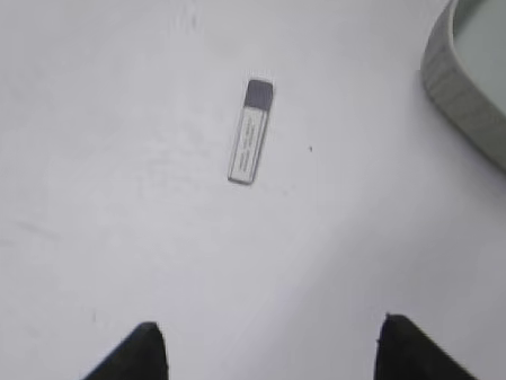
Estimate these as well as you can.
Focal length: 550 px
Operator: how far is the eraser away from the gripper tips
A rough figure will do.
Robot: 232 mm.
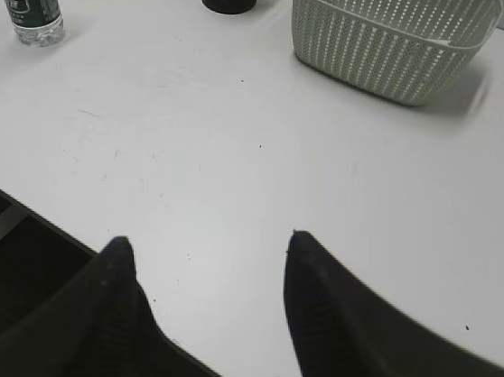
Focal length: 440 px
Operator: how far is the basket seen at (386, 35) away from the gripper tips
A rough figure will do.
Robot: 390 mm.
